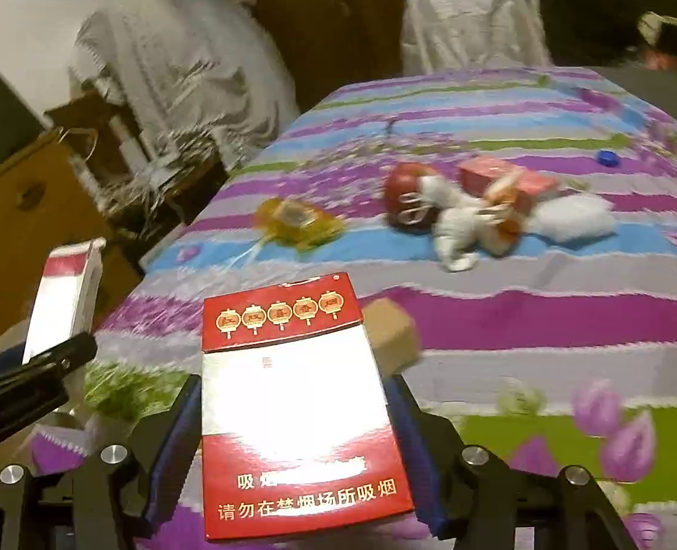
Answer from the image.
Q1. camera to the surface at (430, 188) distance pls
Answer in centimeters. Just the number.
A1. 36.0

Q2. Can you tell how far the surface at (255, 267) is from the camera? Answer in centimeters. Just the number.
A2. 42.5

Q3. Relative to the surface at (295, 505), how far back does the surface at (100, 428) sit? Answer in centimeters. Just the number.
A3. 17.9

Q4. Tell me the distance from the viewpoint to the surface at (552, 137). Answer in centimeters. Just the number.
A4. 53.8

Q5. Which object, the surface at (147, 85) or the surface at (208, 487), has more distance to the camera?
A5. surface at (147, 85)

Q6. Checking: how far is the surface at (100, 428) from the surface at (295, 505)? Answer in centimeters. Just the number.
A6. 27.8

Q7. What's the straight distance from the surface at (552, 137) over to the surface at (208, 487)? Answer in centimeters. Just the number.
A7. 68.3

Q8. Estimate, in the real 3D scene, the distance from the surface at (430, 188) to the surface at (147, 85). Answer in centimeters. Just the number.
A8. 152.2

